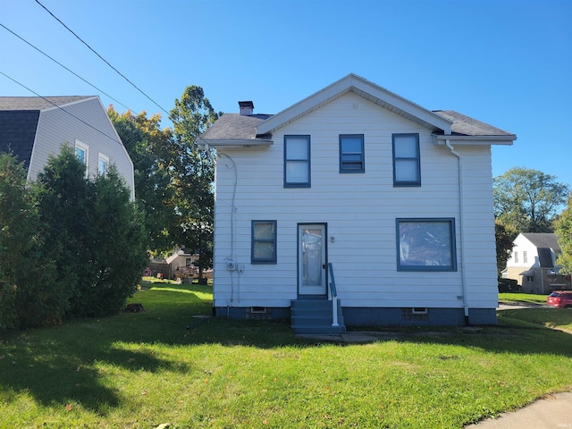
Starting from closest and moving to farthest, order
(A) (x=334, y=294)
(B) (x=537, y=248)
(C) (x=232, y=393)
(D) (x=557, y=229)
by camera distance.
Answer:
(C) (x=232, y=393), (A) (x=334, y=294), (D) (x=557, y=229), (B) (x=537, y=248)

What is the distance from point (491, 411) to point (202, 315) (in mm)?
8563

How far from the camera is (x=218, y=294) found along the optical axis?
1086 centimetres

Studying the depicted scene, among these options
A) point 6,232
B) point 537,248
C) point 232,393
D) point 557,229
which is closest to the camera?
point 232,393

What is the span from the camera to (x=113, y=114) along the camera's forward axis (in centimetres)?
2919

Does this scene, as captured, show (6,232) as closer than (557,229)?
Yes

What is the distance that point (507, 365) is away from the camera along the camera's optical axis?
6.21 meters

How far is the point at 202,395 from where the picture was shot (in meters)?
4.63

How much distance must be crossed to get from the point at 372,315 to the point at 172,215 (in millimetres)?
23681

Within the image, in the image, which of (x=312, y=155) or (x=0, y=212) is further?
(x=312, y=155)

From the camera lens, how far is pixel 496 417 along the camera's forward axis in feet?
14.2

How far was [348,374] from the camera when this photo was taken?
5453 mm

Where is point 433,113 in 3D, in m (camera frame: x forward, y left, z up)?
(10.69, -4.04, 2.75)

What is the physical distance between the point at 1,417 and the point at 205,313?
8004 mm

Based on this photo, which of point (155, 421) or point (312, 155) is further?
point (312, 155)

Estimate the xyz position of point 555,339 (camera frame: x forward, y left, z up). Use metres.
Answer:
(9.05, -6.23, -2.88)

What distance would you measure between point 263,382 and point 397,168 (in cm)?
773

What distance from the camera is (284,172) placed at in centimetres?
1110

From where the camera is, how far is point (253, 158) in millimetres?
11133

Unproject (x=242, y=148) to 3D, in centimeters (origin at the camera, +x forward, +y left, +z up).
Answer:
(1111, 123, 186)

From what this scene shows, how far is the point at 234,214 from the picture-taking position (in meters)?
11.0

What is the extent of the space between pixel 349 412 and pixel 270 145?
8.07 metres

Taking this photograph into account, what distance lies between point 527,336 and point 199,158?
2859cm
